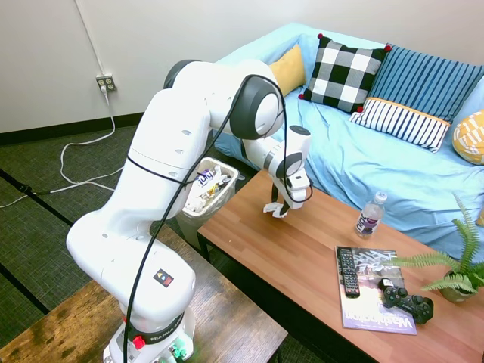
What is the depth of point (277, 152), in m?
0.84
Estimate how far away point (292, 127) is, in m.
0.88
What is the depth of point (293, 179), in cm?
93.3
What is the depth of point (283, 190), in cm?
100.7
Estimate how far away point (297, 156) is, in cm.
84.9
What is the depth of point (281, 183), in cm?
101.6
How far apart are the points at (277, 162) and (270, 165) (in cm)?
2.4
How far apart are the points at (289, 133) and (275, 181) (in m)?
0.24
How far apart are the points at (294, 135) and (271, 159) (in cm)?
10.0
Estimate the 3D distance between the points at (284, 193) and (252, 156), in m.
0.21
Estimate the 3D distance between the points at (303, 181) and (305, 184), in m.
0.009
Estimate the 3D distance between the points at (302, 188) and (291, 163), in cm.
13.9
